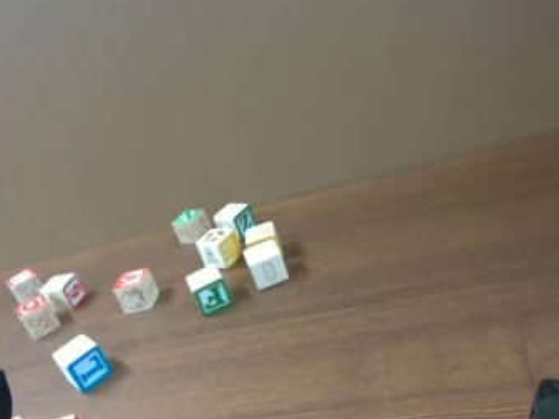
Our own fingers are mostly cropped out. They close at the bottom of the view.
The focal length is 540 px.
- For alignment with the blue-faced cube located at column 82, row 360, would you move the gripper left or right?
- left
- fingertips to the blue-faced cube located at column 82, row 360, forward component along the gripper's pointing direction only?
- 266 millimetres
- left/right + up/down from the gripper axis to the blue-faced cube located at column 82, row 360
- 152 millimetres to the left, 217 millimetres down
